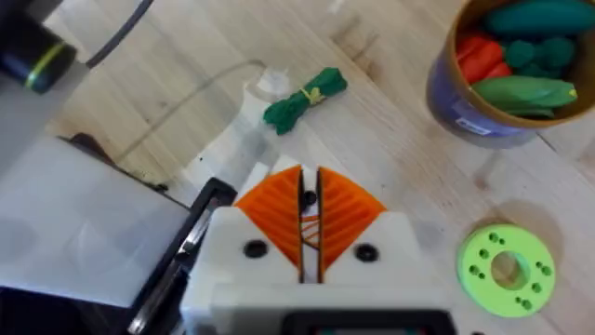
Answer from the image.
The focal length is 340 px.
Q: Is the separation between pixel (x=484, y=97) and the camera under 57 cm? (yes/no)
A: yes
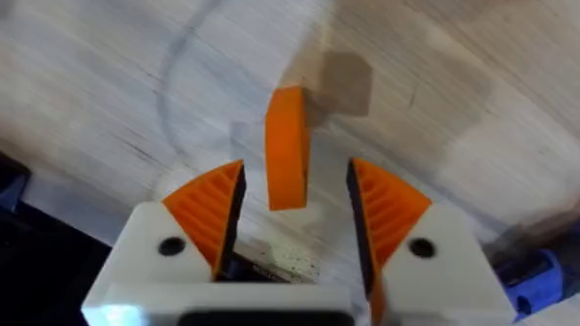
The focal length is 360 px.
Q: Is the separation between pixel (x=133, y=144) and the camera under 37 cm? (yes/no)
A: yes
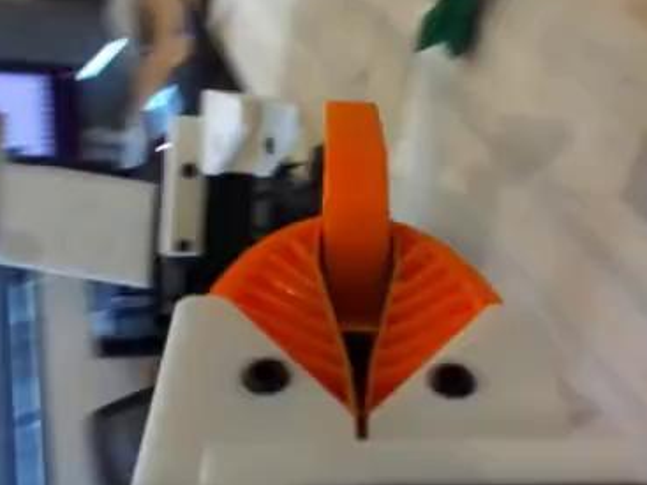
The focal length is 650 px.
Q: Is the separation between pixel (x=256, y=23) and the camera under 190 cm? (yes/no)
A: yes
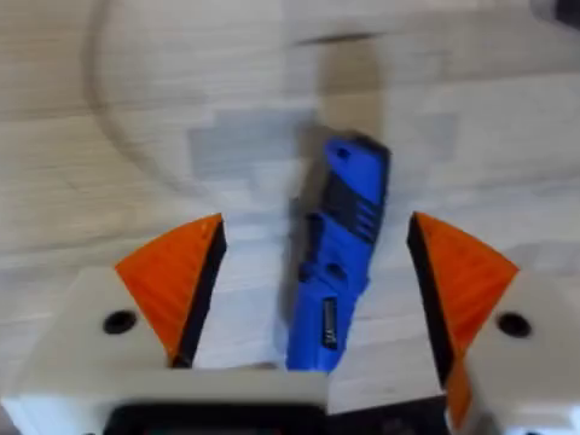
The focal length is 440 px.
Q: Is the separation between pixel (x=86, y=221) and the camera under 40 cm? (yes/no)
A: yes
